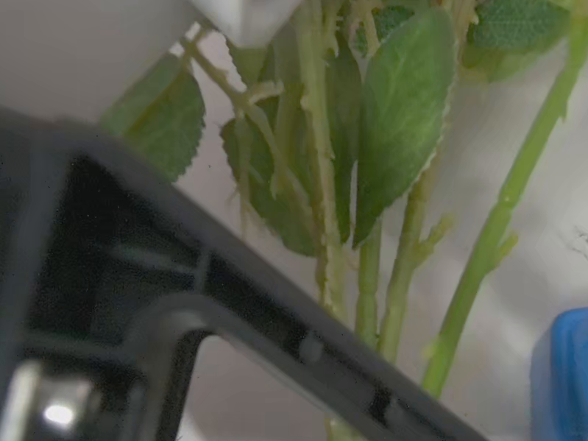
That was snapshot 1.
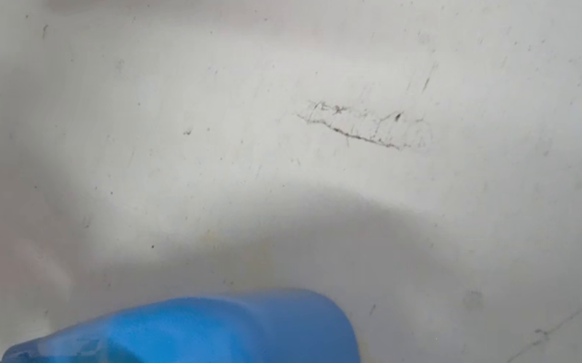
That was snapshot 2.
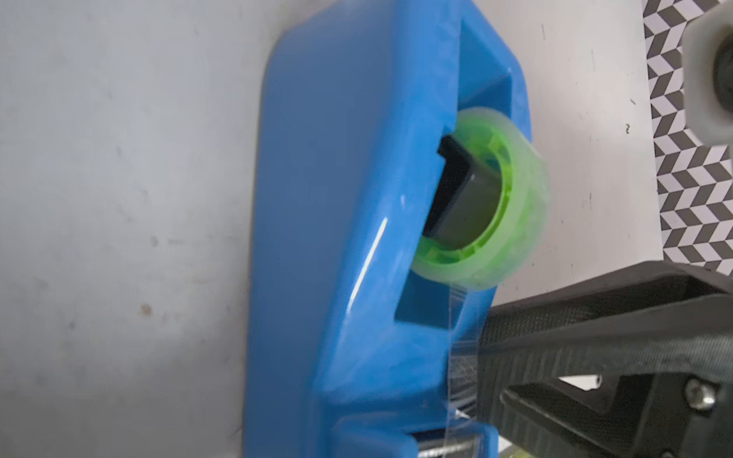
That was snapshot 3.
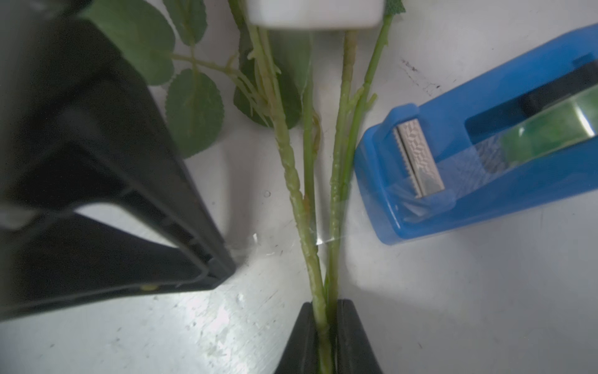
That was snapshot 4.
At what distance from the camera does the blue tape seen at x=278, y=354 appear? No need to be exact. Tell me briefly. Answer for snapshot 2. Its depth is about 4 inches.
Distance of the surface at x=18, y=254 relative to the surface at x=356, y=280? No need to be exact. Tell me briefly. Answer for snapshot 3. Just about 2 inches.
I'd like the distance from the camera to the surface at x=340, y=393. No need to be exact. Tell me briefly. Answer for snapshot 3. Roughly 3 inches.
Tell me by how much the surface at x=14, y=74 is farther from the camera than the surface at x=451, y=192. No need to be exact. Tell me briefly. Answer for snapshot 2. By about 3 inches.
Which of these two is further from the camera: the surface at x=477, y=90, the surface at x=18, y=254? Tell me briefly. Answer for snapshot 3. That would be the surface at x=477, y=90.
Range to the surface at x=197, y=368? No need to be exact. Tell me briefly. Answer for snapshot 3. 4 inches, roughly.
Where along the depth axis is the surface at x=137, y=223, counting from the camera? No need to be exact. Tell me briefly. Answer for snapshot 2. Approximately 6 inches.
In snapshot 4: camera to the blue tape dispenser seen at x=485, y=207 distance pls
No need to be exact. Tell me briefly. It's about 3 inches away.
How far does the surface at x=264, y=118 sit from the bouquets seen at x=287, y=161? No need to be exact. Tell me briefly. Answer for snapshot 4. That's roughly 1 inch.
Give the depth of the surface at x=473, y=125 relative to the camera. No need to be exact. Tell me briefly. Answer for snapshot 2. I'd estimate 5 inches.
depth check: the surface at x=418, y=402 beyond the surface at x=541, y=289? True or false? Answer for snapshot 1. false
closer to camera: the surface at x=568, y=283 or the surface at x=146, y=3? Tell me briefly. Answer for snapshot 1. It looks like the surface at x=146, y=3 is nearer.
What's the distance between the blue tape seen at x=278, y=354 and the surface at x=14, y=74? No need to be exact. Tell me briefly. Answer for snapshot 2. I'd say 7 inches.
